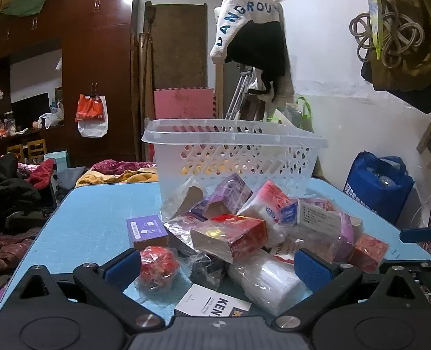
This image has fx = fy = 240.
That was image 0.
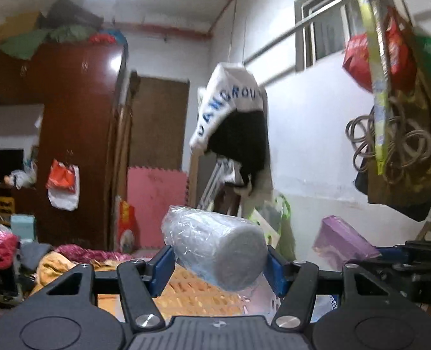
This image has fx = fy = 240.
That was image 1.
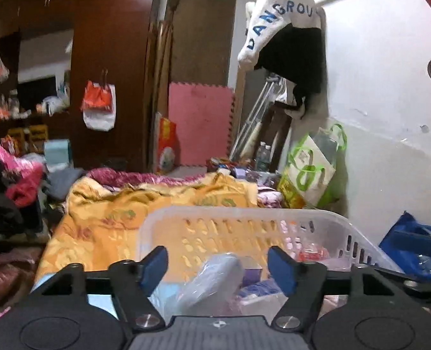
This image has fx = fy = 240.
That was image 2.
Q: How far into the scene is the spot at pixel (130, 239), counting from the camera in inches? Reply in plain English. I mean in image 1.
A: That's 97.2in.
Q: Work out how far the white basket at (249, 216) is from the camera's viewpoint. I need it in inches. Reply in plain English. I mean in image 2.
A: Roughly 11.8in from the viewpoint.
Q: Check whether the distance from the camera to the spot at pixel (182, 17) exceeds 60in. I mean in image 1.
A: Yes.
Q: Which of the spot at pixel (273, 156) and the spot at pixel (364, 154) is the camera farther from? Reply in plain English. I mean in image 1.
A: The spot at pixel (273, 156) is deeper.
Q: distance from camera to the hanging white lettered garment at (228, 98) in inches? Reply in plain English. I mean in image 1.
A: Looks like 52.3in.
